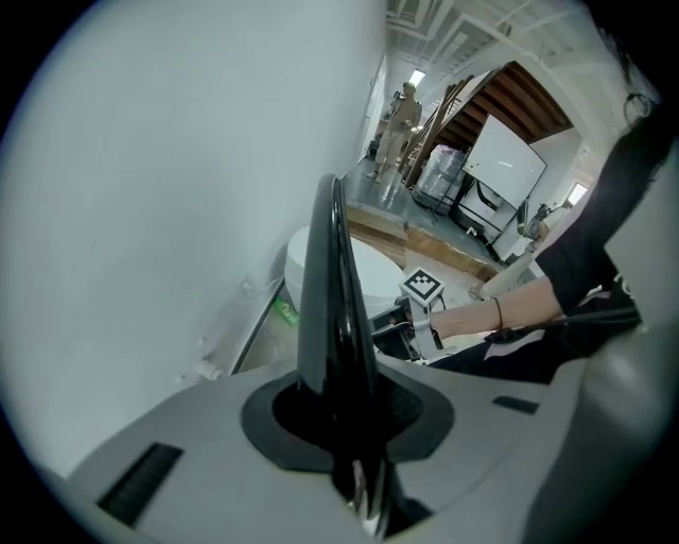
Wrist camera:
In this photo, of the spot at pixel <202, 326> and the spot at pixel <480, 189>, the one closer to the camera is the spot at pixel <202, 326>.
